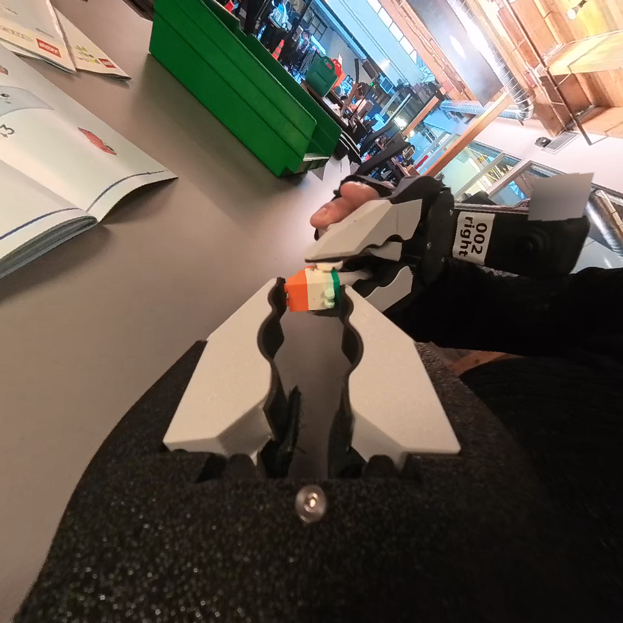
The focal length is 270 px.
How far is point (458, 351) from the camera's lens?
1583 mm

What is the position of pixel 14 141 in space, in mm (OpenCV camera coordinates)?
(-181, -103, 165)

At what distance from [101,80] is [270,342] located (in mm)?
377

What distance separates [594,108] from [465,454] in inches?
271.02

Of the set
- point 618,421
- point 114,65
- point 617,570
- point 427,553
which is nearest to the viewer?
point 427,553

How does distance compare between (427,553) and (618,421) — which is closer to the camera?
(427,553)

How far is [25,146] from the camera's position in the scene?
167 mm

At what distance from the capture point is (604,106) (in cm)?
420.0

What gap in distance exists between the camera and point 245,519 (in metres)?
0.047

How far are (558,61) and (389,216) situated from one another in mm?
6262

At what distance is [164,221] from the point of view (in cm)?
22.4

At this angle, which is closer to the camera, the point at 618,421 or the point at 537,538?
the point at 537,538

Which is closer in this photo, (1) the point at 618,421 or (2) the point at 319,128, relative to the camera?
(1) the point at 618,421

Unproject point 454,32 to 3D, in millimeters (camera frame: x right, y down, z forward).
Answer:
(2262, -4412, 4398)

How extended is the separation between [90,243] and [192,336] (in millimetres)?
85

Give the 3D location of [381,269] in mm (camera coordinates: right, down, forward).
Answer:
(51, -30, 197)

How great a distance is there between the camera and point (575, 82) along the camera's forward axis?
417.2 centimetres

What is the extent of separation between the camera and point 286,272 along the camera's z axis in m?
0.300

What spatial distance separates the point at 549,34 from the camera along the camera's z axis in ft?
13.407

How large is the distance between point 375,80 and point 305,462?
5.536 metres

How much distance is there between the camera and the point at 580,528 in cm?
15.3

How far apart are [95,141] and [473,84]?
6630 millimetres

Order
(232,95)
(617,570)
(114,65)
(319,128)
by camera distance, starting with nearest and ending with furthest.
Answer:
(617,570), (114,65), (232,95), (319,128)
